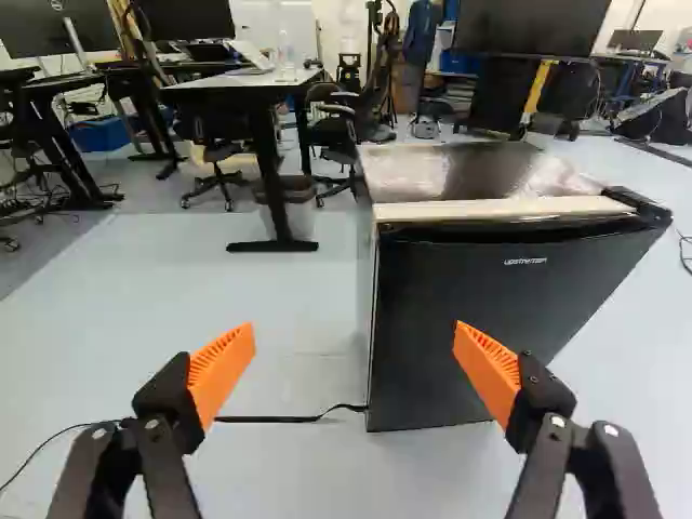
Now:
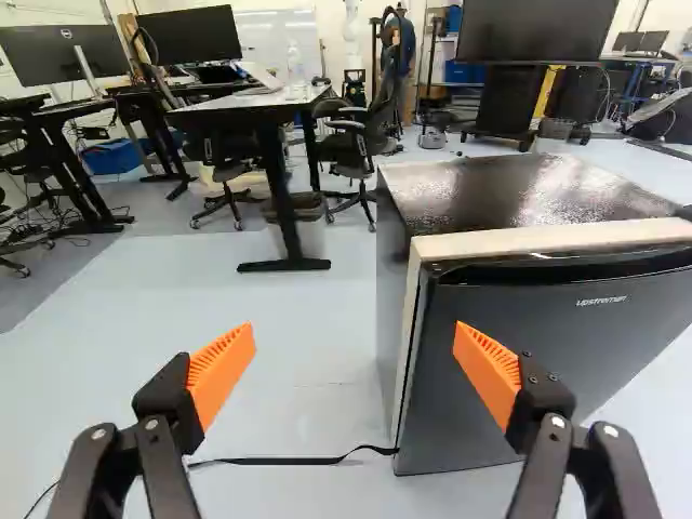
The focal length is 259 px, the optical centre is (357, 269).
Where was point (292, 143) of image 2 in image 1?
[285, 126]
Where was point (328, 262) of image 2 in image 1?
[315, 244]
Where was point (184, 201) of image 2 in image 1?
[174, 181]
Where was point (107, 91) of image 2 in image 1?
[97, 66]
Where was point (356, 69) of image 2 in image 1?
[351, 54]
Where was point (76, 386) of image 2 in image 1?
[68, 354]
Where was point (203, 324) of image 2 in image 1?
[193, 299]
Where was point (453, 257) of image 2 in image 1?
[404, 220]
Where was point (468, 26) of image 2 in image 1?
[465, 15]
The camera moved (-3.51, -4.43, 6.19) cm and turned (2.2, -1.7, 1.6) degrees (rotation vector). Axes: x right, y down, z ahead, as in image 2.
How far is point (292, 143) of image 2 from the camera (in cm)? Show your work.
Match in image 1: (285, 126)
Lens distortion: small
Without the rotation = (285, 126) rotated by (-2.2, 1.7, -1.6) degrees = (291, 142)
Disparity in x = 291 - 292 = -1 px, too small to triangulate
Estimated depth ≈ 385.9 cm
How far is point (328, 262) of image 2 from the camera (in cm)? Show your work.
Match in image 1: (315, 244)
Lens distortion: small
Without the rotation = (315, 244) rotated by (-2.2, 1.7, -1.6) degrees = (322, 255)
Disparity in y = 255 - 262 = -7 px, too small to triangulate
Estimated depth ≈ 152.5 cm
